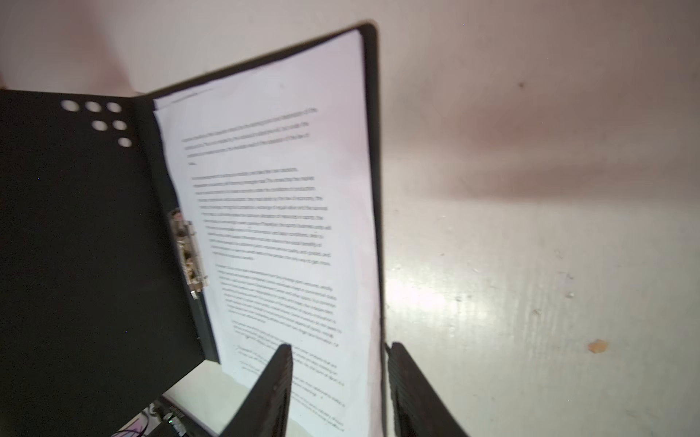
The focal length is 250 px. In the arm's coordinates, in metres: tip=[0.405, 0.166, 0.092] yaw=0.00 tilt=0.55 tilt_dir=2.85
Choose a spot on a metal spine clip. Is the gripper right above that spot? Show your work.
Metal spine clip: pixel (183, 229)
Where the gripper would land: (394, 268)
Error right in the picture ≈ -0.228 m
Error up in the picture ≈ -0.017 m (measured parallel to the ground, though from here the point appears above the landing spot)
Picture right, in the arm's axes = (cos(yaw), sin(yaw)) = (cos(0.00), sin(0.00)) = (1.000, 0.000)
Picture up, in the arm's axes = (-sin(yaw), cos(yaw)) = (0.000, 1.000)
Move = error right · picture right + error up · picture up = -0.228 · (1.000, 0.000) + (-0.017) · (0.000, 1.000) = (-0.228, -0.017) m
Goal = tip + move = (0.405, 0.166) + (-0.228, -0.017) = (0.177, 0.149) m
Distance to move = √((-0.228)² + (-0.017)²) = 0.229 m
Lined up (within 0.02 m)? 0.229 ≥ 0.02, so no
